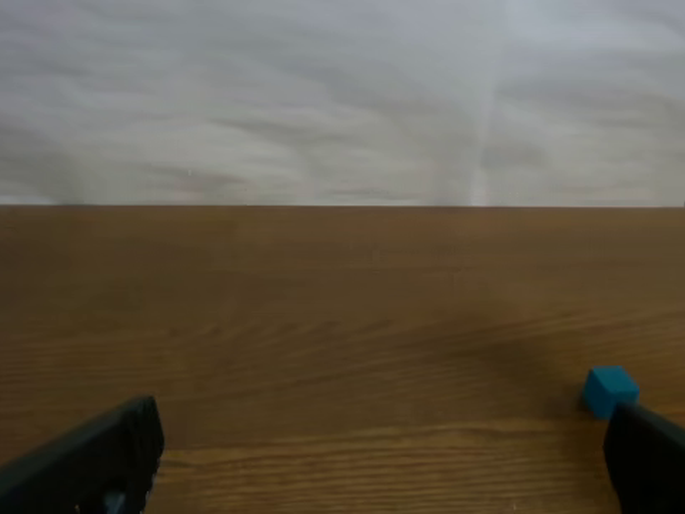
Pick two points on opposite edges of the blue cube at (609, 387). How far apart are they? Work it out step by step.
Actual span: about 3.8 cm
Endpoints: (585, 403), (629, 375)
Span in the image = sqrt((629 - 585)^2 + (403 - 375)^2) = 52 px
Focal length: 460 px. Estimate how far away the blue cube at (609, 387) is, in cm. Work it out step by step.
Distance = focal length * actual span / span in the image = 460 * 3.8 / 52 = 33.6 cm
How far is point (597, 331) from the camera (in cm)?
43.4
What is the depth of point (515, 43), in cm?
58.2
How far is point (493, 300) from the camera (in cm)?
46.9
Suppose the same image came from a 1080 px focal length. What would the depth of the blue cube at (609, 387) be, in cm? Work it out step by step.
Distance = focal length * actual span / span in the image = 1080 * 3.8 / 52 = 78.9 cm
